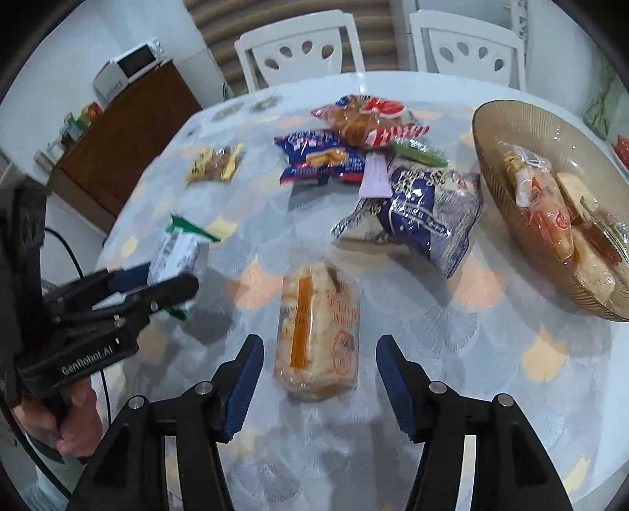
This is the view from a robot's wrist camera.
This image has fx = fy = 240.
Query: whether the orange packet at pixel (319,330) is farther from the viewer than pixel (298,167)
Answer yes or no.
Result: no
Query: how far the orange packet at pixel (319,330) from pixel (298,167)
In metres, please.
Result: 0.165 meters
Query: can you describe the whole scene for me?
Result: a round table with a patterned cloth has packaged bread and several snack packets on it, with a basket of more packaged food on the right. black gripper fingers with blue tips reach in from the bottom, and another robot gripper is on the left near someone's hand. white chairs and a brown cabinet are in the background.
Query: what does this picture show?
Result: robot grippers over a table scattered with packaged bread and snacks, with a basket of food to one side.
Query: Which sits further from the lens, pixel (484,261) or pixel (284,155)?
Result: pixel (284,155)
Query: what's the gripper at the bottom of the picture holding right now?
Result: nothing, its fingers are open and empty.
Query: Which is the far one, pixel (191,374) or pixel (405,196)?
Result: pixel (191,374)
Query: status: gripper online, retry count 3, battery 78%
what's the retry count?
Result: it's 3
